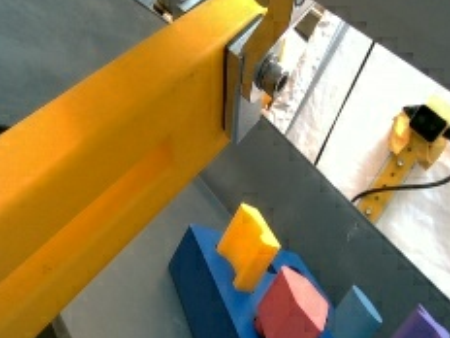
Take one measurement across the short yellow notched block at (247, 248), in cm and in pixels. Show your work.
Actual size ~ 5.6 cm
Edge pixels: (224, 235), (271, 263)
Size in pixels = sqrt((271 - 224)**2 + (263 - 235)**2) = 55 px
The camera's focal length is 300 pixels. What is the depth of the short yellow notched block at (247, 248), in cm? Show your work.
Depth = focal length * actual size / size in pixels = 300 * 5.6 / 55 = 30.5 cm
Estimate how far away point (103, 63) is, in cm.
47.1
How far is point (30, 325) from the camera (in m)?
0.10
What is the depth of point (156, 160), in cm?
11.9
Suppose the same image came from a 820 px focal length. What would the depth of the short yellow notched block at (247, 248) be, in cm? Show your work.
Depth = focal length * actual size / size in pixels = 820 * 5.6 / 55 = 83.5 cm
